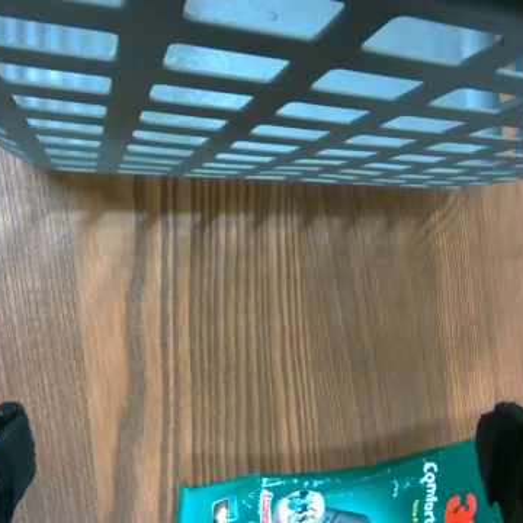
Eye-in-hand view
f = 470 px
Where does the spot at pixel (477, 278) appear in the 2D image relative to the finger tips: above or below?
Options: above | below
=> above
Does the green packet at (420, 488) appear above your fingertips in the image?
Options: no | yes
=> no
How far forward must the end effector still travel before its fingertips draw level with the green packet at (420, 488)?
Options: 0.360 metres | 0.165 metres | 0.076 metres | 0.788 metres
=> 0.165 metres
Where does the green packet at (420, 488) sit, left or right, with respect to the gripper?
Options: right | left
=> right
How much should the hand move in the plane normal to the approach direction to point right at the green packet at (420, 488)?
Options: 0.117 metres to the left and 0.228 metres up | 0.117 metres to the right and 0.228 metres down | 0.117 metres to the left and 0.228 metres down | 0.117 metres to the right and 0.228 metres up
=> 0.117 metres to the right and 0.228 metres down
